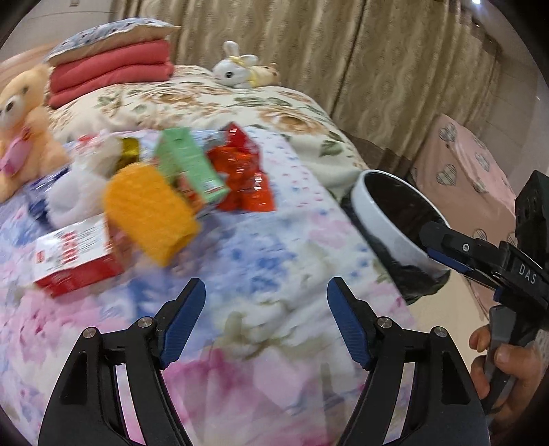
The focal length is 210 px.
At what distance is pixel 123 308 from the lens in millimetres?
127

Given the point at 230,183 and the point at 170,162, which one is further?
the point at 230,183

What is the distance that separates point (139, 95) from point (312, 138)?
0.50 meters

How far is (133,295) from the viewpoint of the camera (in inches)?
5.39

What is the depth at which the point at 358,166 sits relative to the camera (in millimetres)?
479

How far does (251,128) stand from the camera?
42.0 cm

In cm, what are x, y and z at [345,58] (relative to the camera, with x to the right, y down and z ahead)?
(57.3, -118.5, 107.0)

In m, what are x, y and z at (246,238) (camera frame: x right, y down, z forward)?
(-0.018, 0.012, 0.204)

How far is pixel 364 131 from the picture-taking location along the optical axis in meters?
1.48

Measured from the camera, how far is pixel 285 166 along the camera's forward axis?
32.3 cm

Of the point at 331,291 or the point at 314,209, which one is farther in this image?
the point at 314,209

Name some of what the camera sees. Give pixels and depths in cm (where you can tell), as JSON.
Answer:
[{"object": "white plush rabbit", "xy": [237, 70], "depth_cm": 62.7}, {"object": "red-and-white box", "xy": [75, 254]}, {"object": "orange sponge", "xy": [148, 213], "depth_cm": 13.5}, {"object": "green carton", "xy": [188, 168], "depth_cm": 17.5}, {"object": "teddy bear", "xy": [20, 130]}]

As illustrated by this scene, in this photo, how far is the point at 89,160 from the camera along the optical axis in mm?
152

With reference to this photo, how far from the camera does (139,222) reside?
135 millimetres

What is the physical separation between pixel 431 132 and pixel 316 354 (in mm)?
2067

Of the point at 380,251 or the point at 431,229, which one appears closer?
the point at 431,229

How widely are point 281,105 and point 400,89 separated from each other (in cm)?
143.0

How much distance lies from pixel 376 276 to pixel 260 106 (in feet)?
1.57
